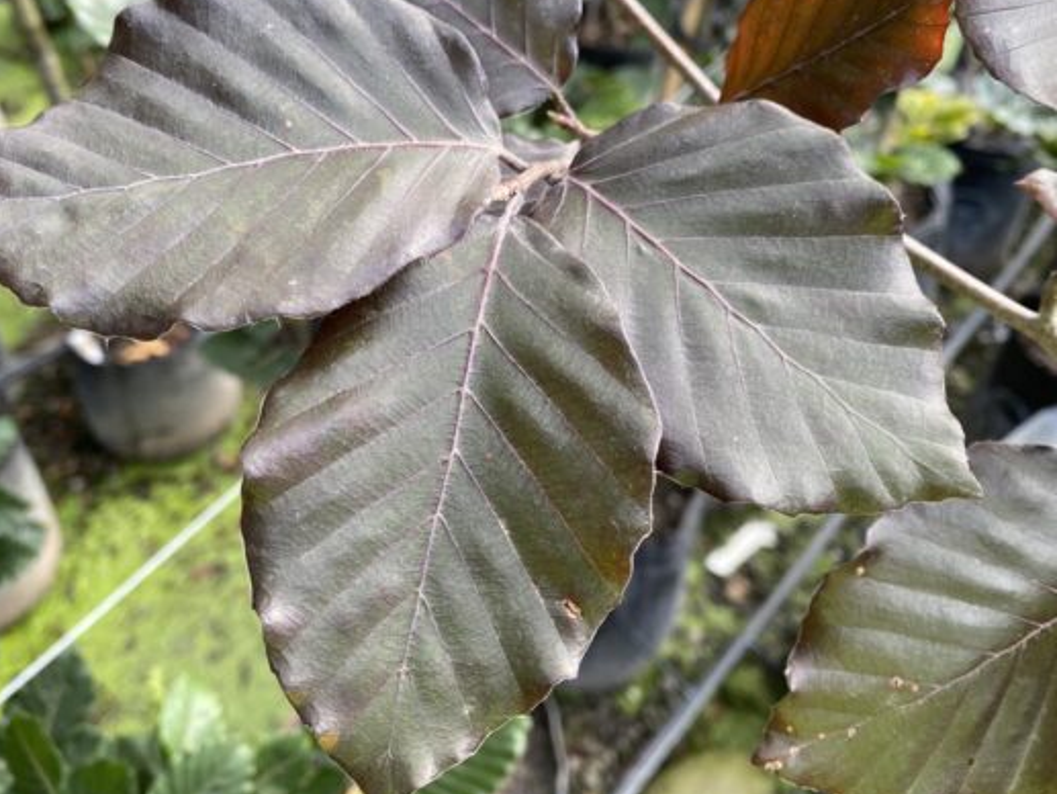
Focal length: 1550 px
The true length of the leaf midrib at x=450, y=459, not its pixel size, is 9 cm.
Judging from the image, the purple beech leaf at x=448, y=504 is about 9 cm long.
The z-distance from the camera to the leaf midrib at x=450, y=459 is 23 cm.
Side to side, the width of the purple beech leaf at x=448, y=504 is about 6 cm.
